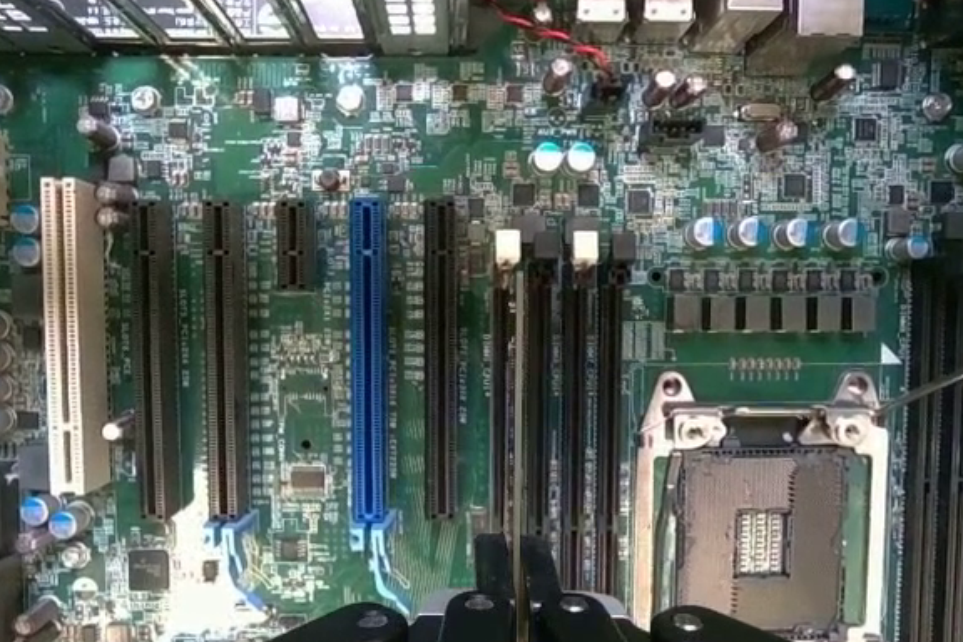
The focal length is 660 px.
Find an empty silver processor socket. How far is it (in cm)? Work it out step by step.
Pixel: (761, 529)
Endpoints: (636, 497), (887, 502)
Size in pixels = √((887 - 636)² + (502 - 497)²) = 251 px
Actual size ≈ 7.6 cm
Depth = focal length × actual size / size in pixels = 660 × 7.6 / 251 = 20.0 cm
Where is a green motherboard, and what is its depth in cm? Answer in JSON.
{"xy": [311, 430], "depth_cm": 19.3}
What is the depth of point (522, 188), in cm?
19.0
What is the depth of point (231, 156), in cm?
18.8
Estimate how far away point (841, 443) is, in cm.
19.1
